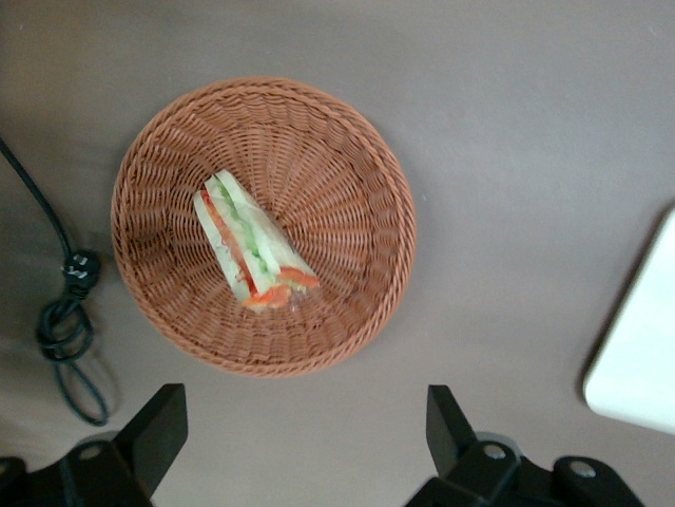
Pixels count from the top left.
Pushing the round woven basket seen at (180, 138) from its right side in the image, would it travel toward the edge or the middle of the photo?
the edge
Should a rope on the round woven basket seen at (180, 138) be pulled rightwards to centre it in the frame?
yes
